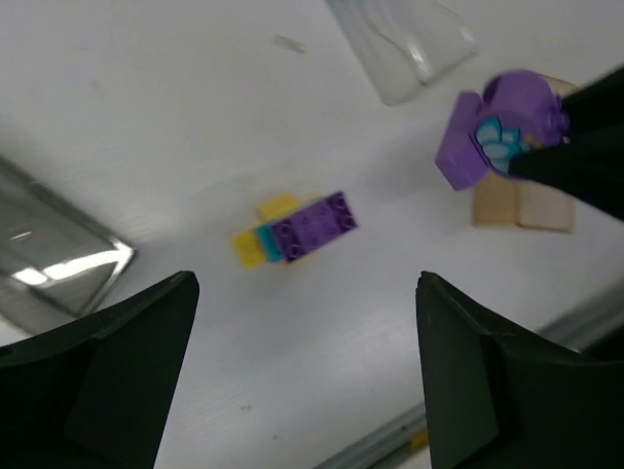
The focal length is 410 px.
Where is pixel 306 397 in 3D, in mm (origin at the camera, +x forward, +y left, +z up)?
(375, 5, -152)

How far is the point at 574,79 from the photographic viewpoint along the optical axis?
0.521 metres

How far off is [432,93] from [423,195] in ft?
0.375

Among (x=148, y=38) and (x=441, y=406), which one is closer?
(x=441, y=406)

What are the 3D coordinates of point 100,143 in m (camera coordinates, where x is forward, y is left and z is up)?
(0.321, 0.170, 0.073)

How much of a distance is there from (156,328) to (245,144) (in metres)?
0.271

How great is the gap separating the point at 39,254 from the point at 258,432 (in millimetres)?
234

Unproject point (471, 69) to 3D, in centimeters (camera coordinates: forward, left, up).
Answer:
(46.0, -18.2, 18.8)

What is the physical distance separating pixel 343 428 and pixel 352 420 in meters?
0.011

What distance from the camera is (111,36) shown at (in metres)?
0.327

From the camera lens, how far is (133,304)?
0.109m

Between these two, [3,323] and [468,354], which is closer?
[468,354]

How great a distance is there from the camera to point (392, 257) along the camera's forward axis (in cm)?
41.3

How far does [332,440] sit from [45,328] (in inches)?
10.55

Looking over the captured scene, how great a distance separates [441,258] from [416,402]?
153 millimetres

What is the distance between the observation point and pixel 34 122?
12.03 inches

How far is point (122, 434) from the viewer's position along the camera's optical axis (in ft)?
0.317

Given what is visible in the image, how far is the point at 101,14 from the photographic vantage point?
1.066ft

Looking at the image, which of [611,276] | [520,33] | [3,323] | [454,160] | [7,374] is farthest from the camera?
[611,276]

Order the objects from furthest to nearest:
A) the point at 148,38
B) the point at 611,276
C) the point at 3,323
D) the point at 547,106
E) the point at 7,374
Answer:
the point at 611,276, the point at 148,38, the point at 3,323, the point at 547,106, the point at 7,374

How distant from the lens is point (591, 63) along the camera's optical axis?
1.753ft

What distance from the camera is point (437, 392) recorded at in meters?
0.118

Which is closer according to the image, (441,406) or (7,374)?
(7,374)
